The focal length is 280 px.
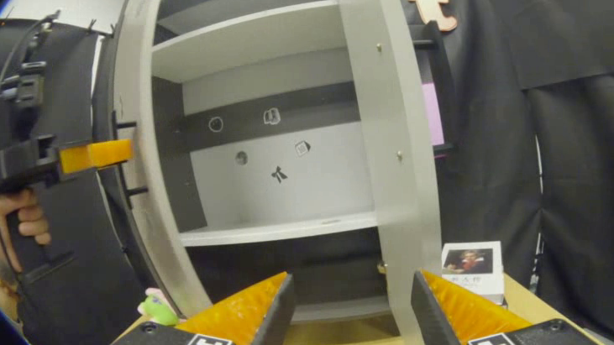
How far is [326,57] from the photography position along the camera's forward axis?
24.19 inches

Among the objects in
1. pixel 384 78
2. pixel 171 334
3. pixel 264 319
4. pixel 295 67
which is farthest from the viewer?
pixel 295 67

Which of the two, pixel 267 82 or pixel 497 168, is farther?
pixel 497 168

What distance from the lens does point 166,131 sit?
1.964ft

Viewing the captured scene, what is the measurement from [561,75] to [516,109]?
10.42 inches

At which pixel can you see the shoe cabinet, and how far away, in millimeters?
(264, 142), 672 millimeters

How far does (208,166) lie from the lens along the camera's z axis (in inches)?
27.54

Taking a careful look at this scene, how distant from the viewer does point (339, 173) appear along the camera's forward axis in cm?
65.8

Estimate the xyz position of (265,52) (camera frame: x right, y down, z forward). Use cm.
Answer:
(-10.8, -32.1, 58.1)

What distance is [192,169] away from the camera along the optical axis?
2.291ft

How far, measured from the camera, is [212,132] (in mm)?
685

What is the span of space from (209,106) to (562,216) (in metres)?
1.331

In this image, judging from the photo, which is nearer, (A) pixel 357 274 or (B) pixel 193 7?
(B) pixel 193 7

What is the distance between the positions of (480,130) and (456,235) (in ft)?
1.557

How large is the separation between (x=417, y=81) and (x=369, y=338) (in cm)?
62.0

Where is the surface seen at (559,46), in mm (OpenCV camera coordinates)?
(816, -496, 497)

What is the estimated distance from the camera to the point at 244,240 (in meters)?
0.494

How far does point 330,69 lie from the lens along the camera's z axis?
2.030 ft
